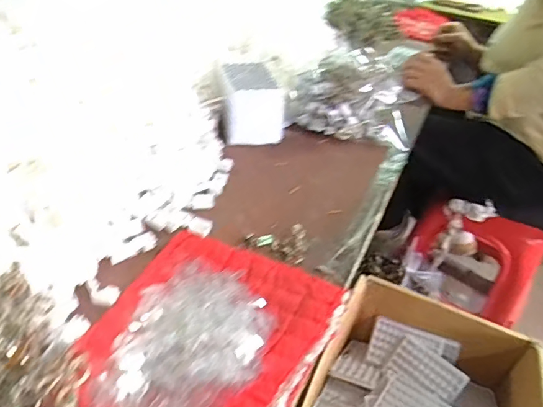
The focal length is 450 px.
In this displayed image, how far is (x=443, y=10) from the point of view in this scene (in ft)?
4.98

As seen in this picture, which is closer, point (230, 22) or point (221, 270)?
point (221, 270)

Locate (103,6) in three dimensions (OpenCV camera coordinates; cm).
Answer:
(-27.4, -32.1, 72.1)

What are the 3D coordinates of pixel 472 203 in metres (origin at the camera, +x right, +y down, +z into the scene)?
(0.488, 0.001, 1.113)

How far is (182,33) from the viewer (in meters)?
0.84

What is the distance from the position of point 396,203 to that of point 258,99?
723mm

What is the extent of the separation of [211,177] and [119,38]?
280mm

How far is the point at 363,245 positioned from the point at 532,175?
2.161 feet

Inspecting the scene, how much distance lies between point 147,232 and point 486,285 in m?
1.40

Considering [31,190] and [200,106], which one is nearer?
[31,190]

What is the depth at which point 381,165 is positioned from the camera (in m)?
0.79

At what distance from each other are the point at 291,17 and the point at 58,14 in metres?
0.60

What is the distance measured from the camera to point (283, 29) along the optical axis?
1030mm

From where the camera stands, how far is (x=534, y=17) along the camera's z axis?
962 mm

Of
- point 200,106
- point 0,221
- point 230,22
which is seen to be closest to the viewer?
point 0,221

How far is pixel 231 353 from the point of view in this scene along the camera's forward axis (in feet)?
1.47

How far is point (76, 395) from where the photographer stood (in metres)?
0.40

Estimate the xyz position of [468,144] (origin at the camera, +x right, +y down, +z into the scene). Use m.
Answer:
(0.457, -0.136, 1.063)

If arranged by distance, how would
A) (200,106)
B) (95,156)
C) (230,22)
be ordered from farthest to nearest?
(230,22)
(200,106)
(95,156)

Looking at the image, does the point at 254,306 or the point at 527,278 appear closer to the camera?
the point at 254,306

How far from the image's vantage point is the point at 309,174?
0.75 metres

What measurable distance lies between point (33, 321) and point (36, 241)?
9.9 centimetres

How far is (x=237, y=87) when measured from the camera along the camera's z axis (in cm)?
75.6
